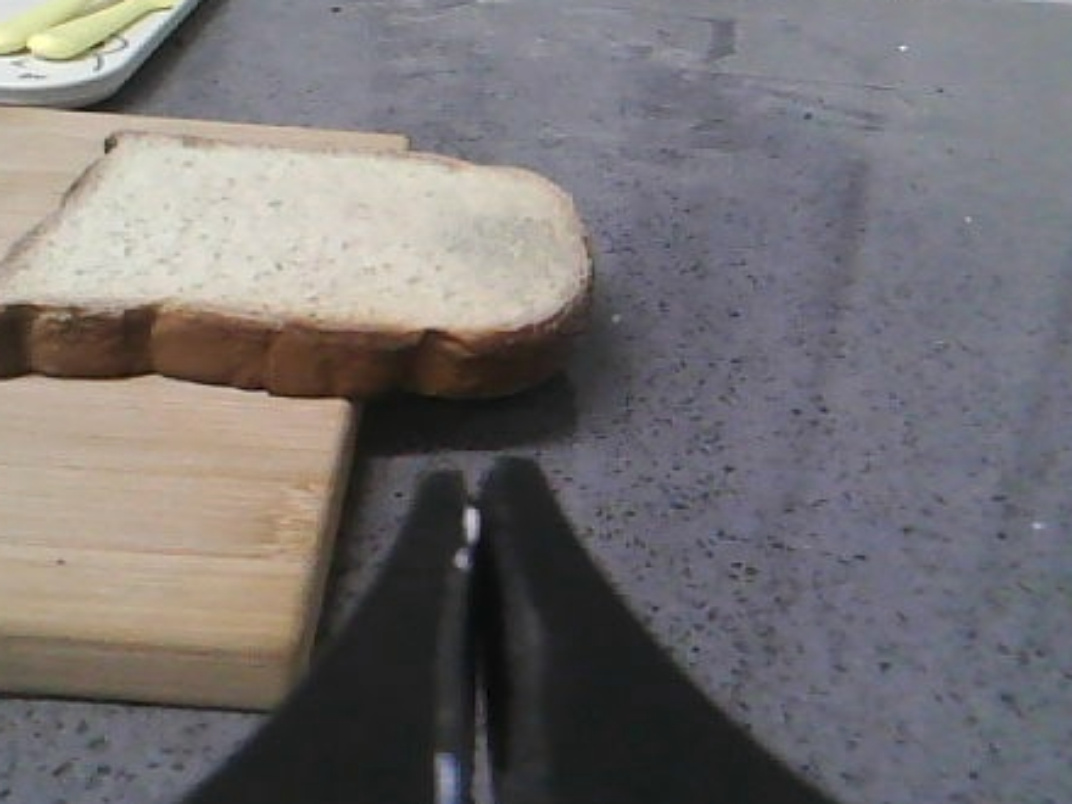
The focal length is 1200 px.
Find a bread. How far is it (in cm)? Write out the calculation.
Location: (293, 261)
Endpoints: (9, 252), (591, 285)
Span in the image = sqrt((591 - 9)**2 + (285 - 252)**2) = 583 px
Physical span ~ 13.6 cm
Depth = focal length * physical span / span in the image = 1200 * 13.6 / 583 = 28.0 cm
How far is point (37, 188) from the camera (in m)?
0.357
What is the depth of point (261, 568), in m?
0.212
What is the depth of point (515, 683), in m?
0.078
